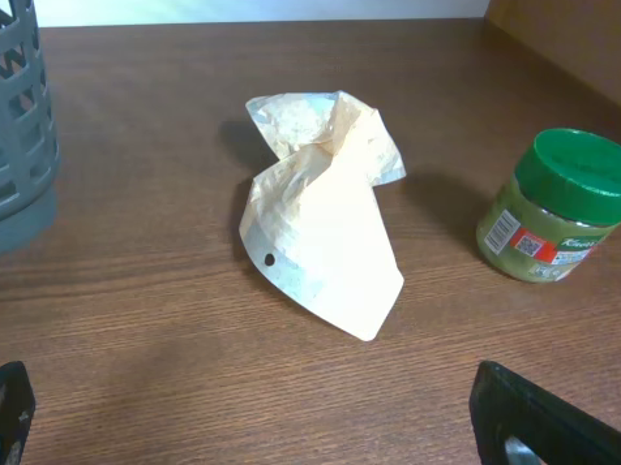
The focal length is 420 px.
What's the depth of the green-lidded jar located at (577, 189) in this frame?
Somewhere near 0.238 meters.
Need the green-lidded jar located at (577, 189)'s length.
It measures roughly 0.102 meters.
